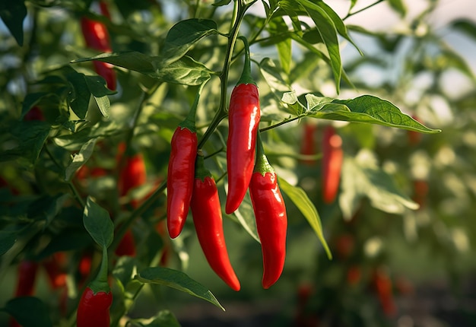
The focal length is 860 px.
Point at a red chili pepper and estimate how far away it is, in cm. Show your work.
Pixel: (242, 136)
Edge pixels: (234, 211), (246, 42)
Apparent span = sqrt((246 - 234)^2 + (211 - 42)^2) = 169 px
True span: about 11.6 cm
Distance = focal length * true span / apparent span = 860 * 11.6 / 169 = 59.0 cm
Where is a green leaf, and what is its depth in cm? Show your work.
Pixel: (363, 112)
Edge pixels: (283, 98), (439, 130)
Apparent span = sqrt((439 - 283)^2 + (130 - 98)^2) = 159 px
True span: about 10.8 cm
Distance = focal length * true span / apparent span = 860 * 10.8 / 159 = 58.4 cm
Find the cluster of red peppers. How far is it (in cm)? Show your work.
Pixel: (240, 179)
Edge pixels: (238, 289), (245, 40)
Apparent span = sqrt((245 - 238)^2 + (289 - 40)^2) = 249 px
True span: about 17.9 cm
Distance = focal length * true span / apparent span = 860 * 17.9 / 249 = 61.8 cm
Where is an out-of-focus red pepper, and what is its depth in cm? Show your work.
Pixel: (331, 163)
Edge pixels: (329, 203), (331, 126)
Apparent span = sqrt((331 - 329)^2 + (203 - 126)^2) = 77 px
True span: about 9.1 cm
Distance = focal length * true span / apparent span = 860 * 9.1 / 77 = 101.6 cm
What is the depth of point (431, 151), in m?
1.365
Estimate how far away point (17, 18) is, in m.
0.725
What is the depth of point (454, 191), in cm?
133.8
